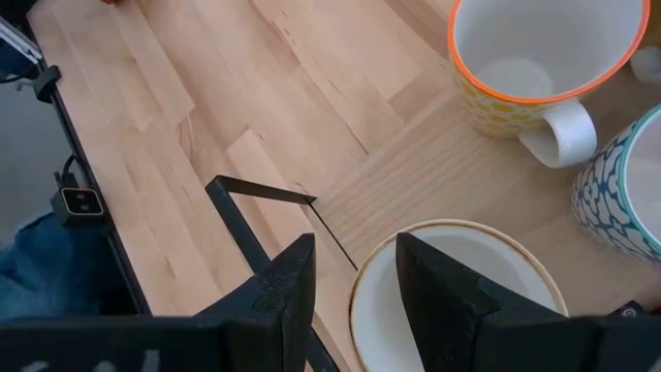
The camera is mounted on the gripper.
How much farther forward along the gripper's pointing direction is the cream mug seen at 476,244 than the fingertips (inches)? Answer in a sentence.
Answer: For the fingertips to be even with the cream mug seen at 476,244, the arm must advance 1.5 inches.
How far is the yellow patterned mug seen at 538,50 from me, looking through this camera (inches)? Answer in a sentence.
Answer: From the viewpoint of this photo, the yellow patterned mug seen at 538,50 is 9.4 inches away.
Please say whether the blue-and-white patterned mug seen at 616,190 lies to the right of the robot's hand. (Y/N)
Answer: Y
Is the gripper currently to the right of the cream mug seen at 476,244, so that it must move left? (Y/N)
Answer: N
Where along the depth axis is the blue-and-white patterned mug seen at 616,190, counting from the camera (inches)? Answer in a sentence.
Answer: The estimated depth of the blue-and-white patterned mug seen at 616,190 from the camera is 5.8 inches.
